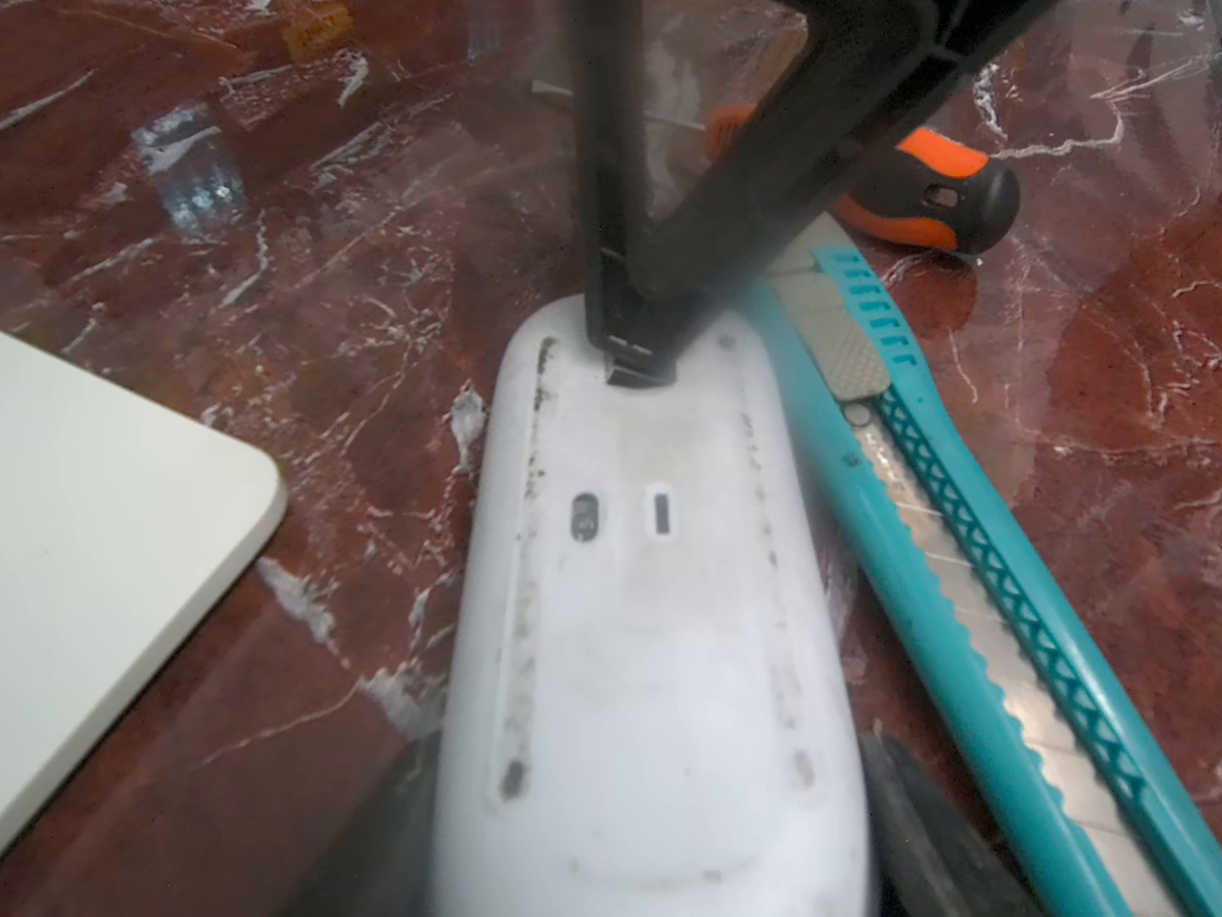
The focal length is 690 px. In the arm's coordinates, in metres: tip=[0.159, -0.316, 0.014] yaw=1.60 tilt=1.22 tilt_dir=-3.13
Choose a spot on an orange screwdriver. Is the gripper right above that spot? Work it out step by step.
Orange screwdriver: pixel (933, 194)
Going straight down, the gripper lands at: (650, 762)
Offset right in the image ≈ 0.070 m
Offset up in the image ≈ 0.118 m
Image right, in the arm's axes = (cos(yaw), sin(yaw)) = (cos(1.60), sin(1.60)) = (-0.029, 1.000)
Image up, in the arm's axes = (-sin(yaw), cos(yaw)) = (-1.000, -0.029)
Move = offset right · image right + offset up · image up = 0.070 · (-0.029, 1.000) + 0.118 · (-1.000, -0.029) = (-0.120, 0.067) m
Target = tip + move = (0.159, -0.316) + (-0.120, 0.067) = (0.039, -0.249) m
Distance to move = √((-0.120)² + 0.067²) = 0.137 m
Lined up (within 0.02 m)? 0.137 ≥ 0.02, so no
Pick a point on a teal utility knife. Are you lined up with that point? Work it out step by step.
Teal utility knife: pixel (1139, 888)
Going straight down, the gripper lands at: (650, 762)
Offset right in the image ≈ 0.065 m
Offset up in the image ≈ -0.014 m
Image right, in the arm's axes = (cos(yaw), sin(yaw)) = (cos(1.60), sin(1.60)) = (-0.029, 1.000)
Image up, in the arm's axes = (-sin(yaw), cos(yaw)) = (-1.000, -0.029)
Move = offset right · image right + offset up · image up = 0.065 · (-0.029, 1.000) + (-0.014) · (-1.000, -0.029) = (0.012, 0.065) m
Target = tip + move = (0.159, -0.316) + (0.012, 0.065) = (0.171, -0.251) m
Distance to move = √(0.012² + 0.065²) = 0.066 m
Lined up (within 0.02 m)? 0.066 ≥ 0.02, so no
